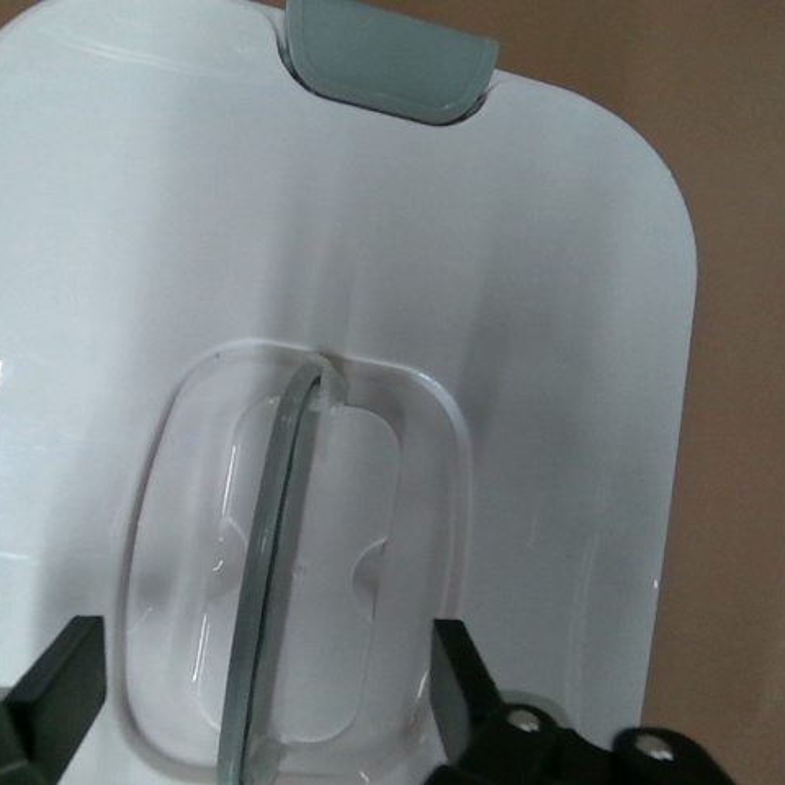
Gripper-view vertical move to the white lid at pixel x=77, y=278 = Up
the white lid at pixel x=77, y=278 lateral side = Left
